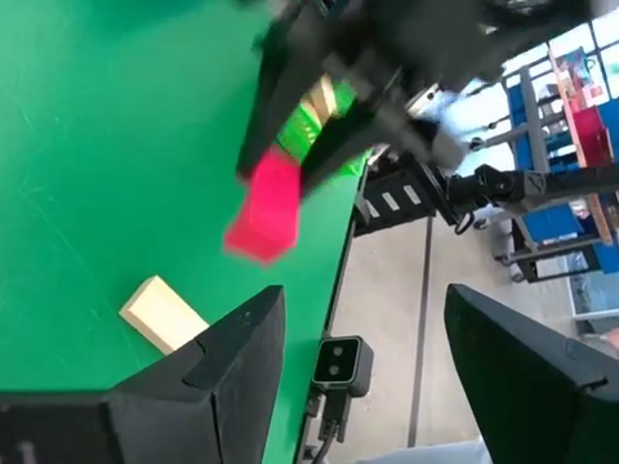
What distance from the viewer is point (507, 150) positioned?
11.776ft

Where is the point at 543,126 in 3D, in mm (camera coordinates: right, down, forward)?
(1919, -862, 3341)

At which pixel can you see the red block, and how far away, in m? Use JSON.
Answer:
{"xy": [263, 212], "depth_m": 0.214}

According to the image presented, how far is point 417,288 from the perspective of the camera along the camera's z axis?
2.053 metres

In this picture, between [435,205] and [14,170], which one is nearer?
[14,170]

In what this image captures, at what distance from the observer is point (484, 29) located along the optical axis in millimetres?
180

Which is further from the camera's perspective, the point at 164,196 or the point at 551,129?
the point at 551,129

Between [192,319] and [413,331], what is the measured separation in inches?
69.58

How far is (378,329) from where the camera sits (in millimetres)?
1687

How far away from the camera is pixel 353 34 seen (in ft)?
0.690

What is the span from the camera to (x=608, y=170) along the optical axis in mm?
609

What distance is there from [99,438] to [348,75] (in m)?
0.215

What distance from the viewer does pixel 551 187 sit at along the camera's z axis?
645mm

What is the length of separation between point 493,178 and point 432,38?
1.849 feet

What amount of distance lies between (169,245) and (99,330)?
0.074 metres

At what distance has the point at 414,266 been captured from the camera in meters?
2.089

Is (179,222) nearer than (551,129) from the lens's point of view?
Yes

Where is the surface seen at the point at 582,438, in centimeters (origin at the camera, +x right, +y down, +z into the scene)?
(3.7, 2.8, 5.5)
